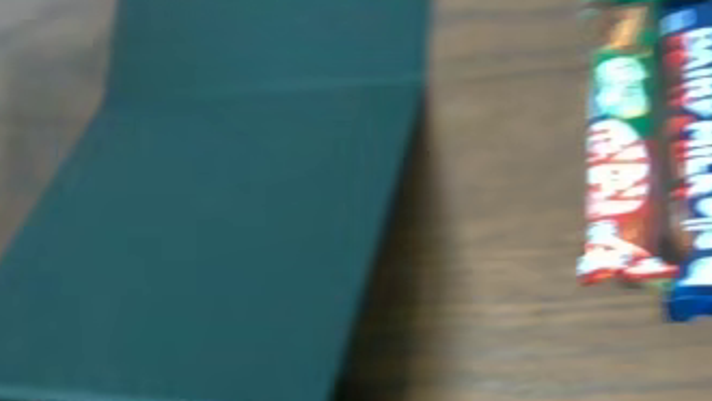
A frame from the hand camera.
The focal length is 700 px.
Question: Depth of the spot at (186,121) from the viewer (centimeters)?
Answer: 39.6 centimeters

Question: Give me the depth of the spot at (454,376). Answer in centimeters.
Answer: 31.2 centimeters

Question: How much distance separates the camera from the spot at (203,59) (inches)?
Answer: 16.4 inches

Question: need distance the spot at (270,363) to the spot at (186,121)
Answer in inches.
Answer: 6.8 inches

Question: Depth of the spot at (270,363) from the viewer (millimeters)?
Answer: 269 millimeters

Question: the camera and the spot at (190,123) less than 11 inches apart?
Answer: nope

